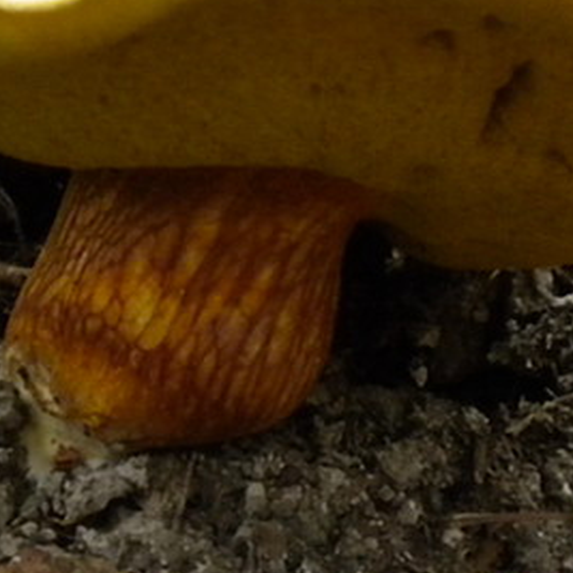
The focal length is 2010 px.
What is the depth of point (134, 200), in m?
0.230
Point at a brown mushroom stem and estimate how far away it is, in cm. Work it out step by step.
Pixel: (181, 301)
Edges: (13, 378), (365, 215)
Size in pixels = sqrt((365 - 13)^2 + (378 - 215)^2) = 388 px
Actual size ≈ 4.4 cm
Distance = focal length * actual size / size in pixels = 2010 * 4.4 / 388 = 22.8 cm
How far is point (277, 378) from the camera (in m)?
0.231
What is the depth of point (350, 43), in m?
0.186
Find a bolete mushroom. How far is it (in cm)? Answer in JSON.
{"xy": [310, 78], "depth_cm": 19.3}
